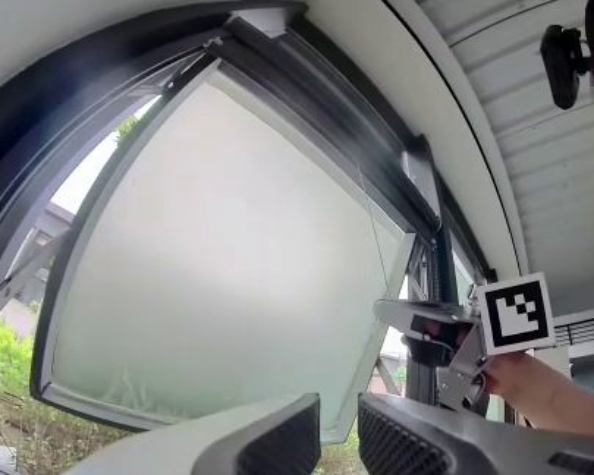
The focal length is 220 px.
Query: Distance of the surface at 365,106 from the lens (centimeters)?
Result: Around 110.3 cm
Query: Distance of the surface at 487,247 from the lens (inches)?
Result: Around 63.9 in
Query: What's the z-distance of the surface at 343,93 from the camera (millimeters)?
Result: Around 1036 mm
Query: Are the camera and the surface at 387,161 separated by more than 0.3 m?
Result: Yes
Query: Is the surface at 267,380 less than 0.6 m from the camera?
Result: Yes
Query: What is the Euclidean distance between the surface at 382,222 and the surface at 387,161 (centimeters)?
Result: Around 21.3 cm
